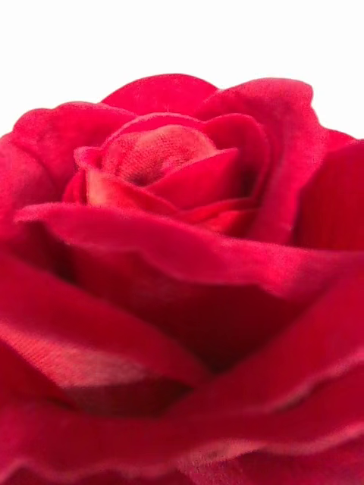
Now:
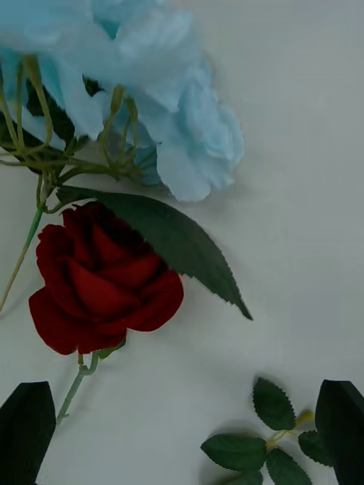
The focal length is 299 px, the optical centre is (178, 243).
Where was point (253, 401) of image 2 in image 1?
out of view
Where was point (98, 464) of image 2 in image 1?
out of view
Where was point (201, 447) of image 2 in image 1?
out of view
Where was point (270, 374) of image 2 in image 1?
out of view
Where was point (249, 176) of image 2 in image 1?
out of view
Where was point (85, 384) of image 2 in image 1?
out of view
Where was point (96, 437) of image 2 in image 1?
out of view
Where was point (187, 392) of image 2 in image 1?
out of view
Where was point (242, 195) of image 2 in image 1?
out of view
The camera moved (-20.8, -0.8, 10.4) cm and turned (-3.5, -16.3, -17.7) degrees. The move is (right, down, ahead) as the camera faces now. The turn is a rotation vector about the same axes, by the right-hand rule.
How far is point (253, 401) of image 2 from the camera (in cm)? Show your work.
In image 1: out of view, so can't triangulate
Estimated depth ≈ 22.2 cm
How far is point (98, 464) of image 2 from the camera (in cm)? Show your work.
In image 1: out of view, so can't triangulate
Estimated depth ≈ 30.3 cm
